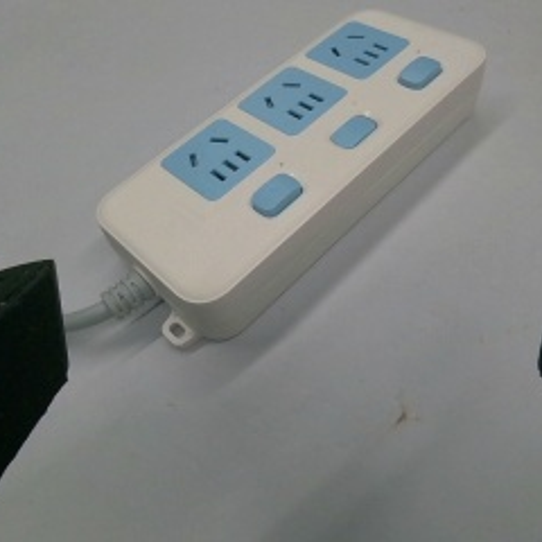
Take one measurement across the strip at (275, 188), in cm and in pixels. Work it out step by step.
True span ≈ 7.5 cm
Opposite edges: (208, 117), (331, 247)
Apparent span = √((331 − 208)² + (247 − 117)²) = 179 px
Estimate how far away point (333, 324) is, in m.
0.18
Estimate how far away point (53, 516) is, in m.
0.15
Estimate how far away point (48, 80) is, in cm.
29.4
